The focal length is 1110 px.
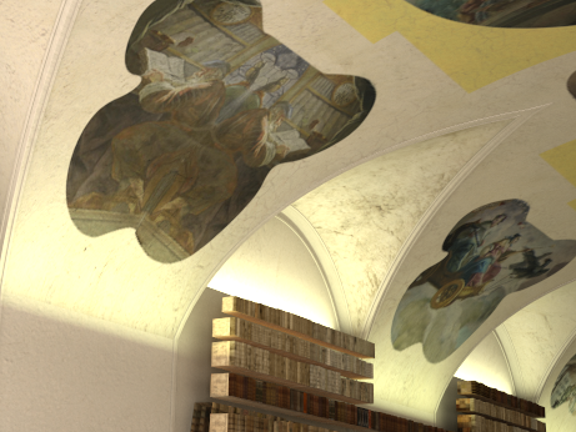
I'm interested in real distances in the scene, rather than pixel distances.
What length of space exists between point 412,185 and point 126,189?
17.5 ft

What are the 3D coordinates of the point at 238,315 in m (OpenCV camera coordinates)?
(-0.64, 1.27, 14.19)

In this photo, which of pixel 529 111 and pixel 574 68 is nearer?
pixel 574 68

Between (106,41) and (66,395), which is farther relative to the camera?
(66,395)

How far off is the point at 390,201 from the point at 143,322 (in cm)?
479

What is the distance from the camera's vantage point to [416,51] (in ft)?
41.7

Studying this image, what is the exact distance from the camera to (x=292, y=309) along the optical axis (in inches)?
649

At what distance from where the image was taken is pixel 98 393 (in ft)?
40.2

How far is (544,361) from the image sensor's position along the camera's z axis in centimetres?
2376

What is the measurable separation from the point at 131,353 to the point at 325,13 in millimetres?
4525

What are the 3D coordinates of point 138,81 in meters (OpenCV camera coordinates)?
(-1.52, -1.37, 11.17)

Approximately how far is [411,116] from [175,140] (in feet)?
11.0

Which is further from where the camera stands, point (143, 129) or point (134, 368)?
point (134, 368)

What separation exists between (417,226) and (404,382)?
3581 millimetres

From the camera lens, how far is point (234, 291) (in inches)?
597

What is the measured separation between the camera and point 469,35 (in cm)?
1264

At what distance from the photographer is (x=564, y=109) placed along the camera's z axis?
1482cm

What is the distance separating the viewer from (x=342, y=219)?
16747 millimetres

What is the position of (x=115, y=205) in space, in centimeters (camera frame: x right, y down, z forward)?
(-190, -12, 1209)

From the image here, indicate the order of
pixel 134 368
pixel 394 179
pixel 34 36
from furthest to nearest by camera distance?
pixel 394 179
pixel 134 368
pixel 34 36

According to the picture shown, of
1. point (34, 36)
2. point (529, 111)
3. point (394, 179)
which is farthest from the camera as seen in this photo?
point (394, 179)

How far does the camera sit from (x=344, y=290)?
57.5 ft

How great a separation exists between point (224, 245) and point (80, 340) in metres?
2.50
